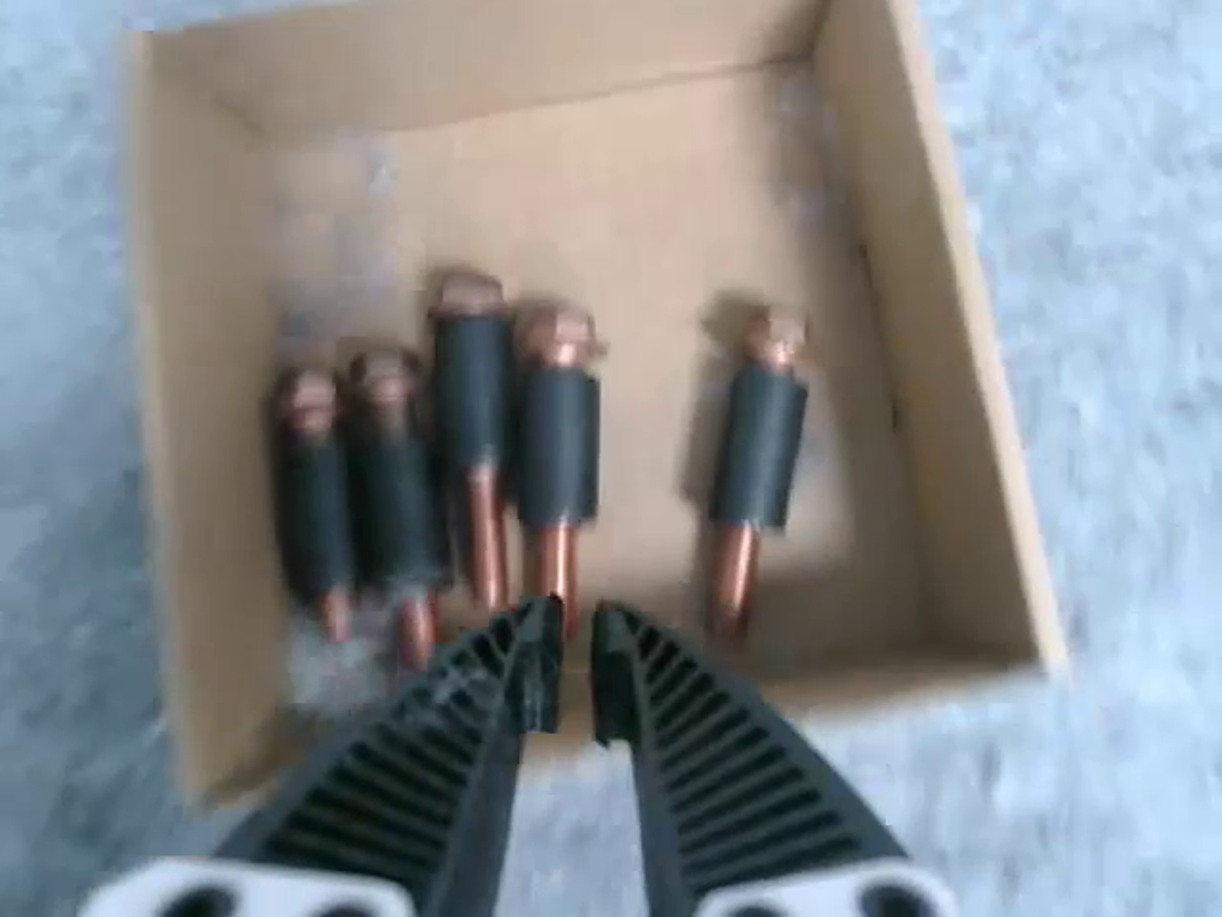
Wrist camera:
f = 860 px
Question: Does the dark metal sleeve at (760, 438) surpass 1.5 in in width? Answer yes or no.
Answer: no

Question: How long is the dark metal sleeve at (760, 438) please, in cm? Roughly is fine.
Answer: The estimated length of the dark metal sleeve at (760, 438) is 3 cm.

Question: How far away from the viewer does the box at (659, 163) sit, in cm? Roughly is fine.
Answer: Looking through the camera, the box at (659, 163) is about 21 cm away.

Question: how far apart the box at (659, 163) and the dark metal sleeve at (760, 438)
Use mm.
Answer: The distance separating the box at (659, 163) and the dark metal sleeve at (760, 438) is roughly 77 mm.

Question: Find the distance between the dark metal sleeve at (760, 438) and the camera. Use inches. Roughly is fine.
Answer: The depth of the dark metal sleeve at (760, 438) is 7 in.

